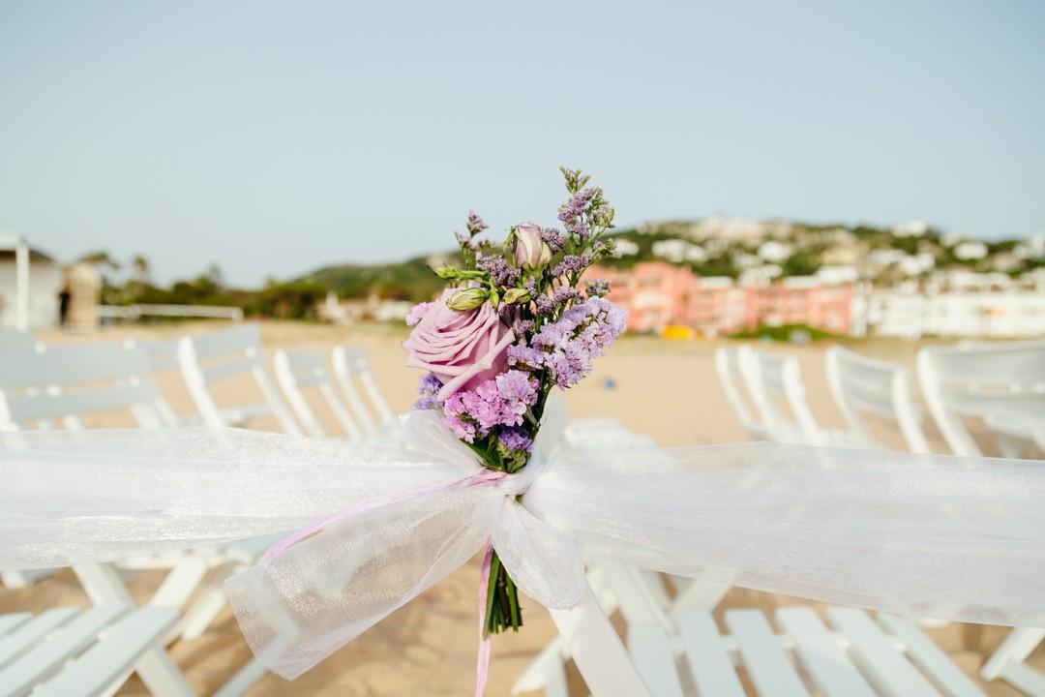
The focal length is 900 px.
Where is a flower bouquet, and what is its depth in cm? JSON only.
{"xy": [517, 343], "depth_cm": 59.6}
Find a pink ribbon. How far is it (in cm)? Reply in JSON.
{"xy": [380, 503], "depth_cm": 60.1}
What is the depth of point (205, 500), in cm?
60.6
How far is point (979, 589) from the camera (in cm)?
59.5
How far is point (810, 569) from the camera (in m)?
0.597
